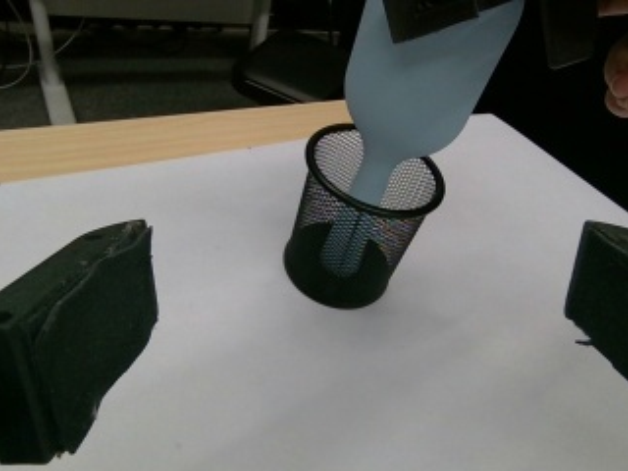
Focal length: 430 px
Question: closest to cam between pixel x=244, y=36 and pixel x=452, y=148?
A) pixel x=244, y=36
B) pixel x=452, y=148
Answer: B

Question: For this image, is pixel x=191, y=362 less than 0.4 m away from the camera?
A) No
B) Yes
Answer: B

Question: What is the depth value of pixel x=289, y=393?
A) 0.252 m
B) 0.149 m
C) 0.719 m
D) 0.426 m
Answer: A

